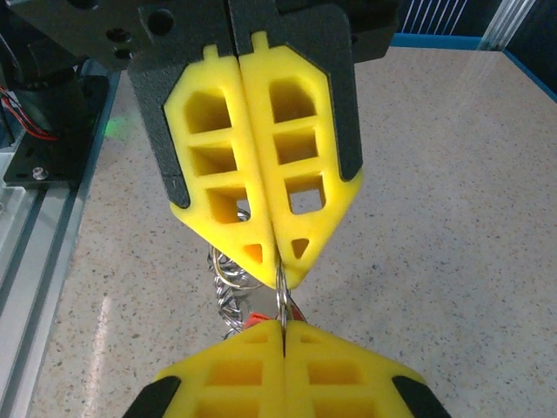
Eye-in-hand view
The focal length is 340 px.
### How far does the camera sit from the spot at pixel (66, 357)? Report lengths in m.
About 0.253 metres from the camera.

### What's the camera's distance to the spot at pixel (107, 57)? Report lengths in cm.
Approximately 10.2 centimetres.

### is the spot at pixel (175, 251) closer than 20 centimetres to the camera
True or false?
False

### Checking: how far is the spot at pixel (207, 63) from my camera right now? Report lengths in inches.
3.1 inches.

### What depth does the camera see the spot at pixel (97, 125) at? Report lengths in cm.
41.3 centimetres or so.

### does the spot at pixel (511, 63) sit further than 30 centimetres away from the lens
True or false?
True

